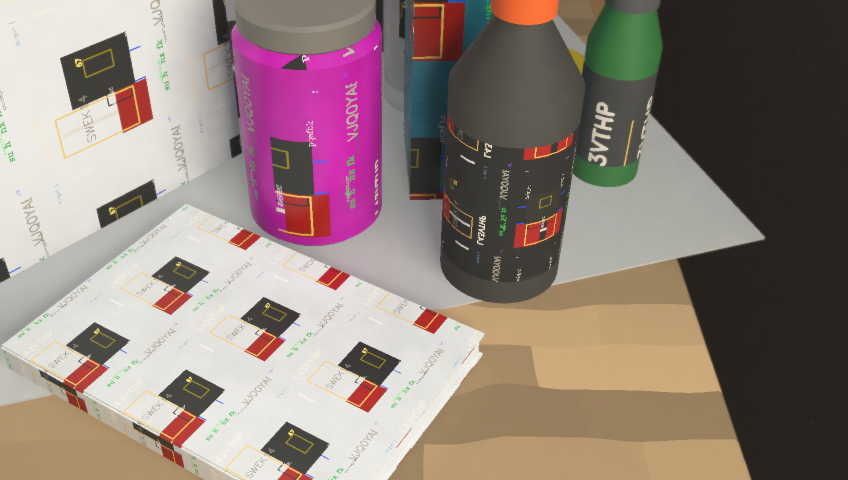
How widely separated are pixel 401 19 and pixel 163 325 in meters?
0.250

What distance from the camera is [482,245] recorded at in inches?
19.31

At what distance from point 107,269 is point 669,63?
1.043 m

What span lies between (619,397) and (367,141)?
0.181 m

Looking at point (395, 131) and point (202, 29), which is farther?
point (395, 131)

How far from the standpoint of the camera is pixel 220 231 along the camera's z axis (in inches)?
20.81

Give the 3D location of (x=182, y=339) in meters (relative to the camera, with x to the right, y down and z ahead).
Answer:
(-0.115, 0.047, 0.467)

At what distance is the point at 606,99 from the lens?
55.6 cm

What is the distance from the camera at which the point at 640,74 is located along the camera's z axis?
1.786 feet

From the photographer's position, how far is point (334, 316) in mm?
481

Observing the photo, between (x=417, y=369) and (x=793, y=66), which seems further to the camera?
(x=793, y=66)

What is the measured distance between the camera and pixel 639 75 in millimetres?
545

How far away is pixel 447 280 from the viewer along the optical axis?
525mm

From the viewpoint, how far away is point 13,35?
17.96 inches

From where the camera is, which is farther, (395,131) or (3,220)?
(395,131)

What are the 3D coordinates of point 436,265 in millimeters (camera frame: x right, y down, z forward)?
(7, 14, 534)

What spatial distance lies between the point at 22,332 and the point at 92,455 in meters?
0.076
